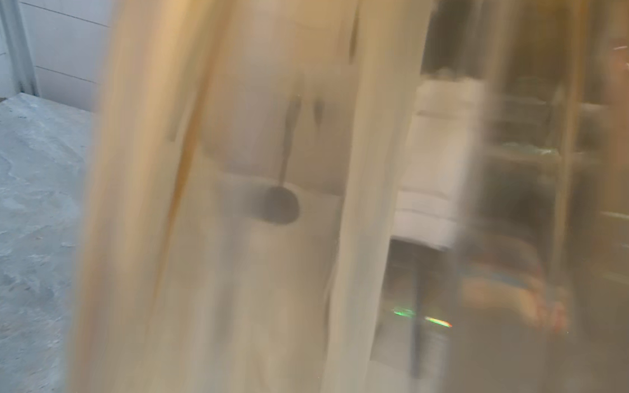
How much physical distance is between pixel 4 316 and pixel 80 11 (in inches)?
21.12

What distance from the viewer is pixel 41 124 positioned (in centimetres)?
71.3

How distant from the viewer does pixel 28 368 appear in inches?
16.16

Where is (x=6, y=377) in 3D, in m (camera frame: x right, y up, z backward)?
(-0.319, -0.175, -0.400)

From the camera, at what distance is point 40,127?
2.312ft

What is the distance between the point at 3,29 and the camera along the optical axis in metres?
0.728

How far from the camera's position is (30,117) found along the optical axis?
720 millimetres

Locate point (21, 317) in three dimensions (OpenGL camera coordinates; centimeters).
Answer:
(-34.1, -13.2, -44.8)

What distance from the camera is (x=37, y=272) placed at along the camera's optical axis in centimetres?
49.4

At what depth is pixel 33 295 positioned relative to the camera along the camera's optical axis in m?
0.471

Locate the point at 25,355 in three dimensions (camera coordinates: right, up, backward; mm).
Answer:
(-314, -162, -418)

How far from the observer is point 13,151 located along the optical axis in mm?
644

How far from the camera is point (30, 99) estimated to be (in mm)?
767
